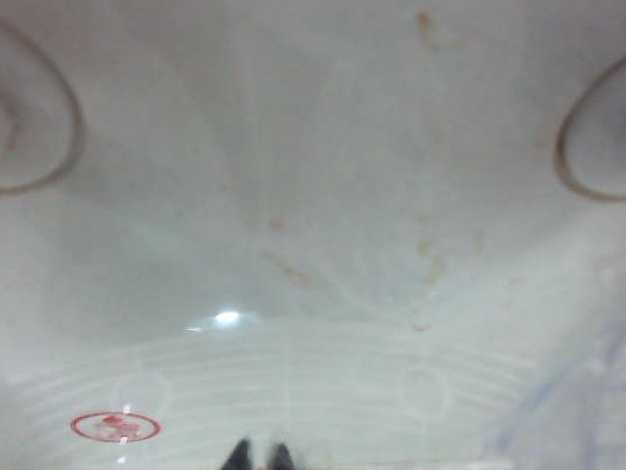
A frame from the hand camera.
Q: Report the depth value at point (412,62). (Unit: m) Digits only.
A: 0.072
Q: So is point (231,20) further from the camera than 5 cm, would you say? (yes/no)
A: yes
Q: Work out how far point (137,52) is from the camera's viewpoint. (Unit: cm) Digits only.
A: 6.9
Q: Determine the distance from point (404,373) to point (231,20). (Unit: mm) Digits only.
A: 109
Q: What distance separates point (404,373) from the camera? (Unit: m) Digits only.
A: 0.147
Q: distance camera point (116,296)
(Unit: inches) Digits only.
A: 4.3
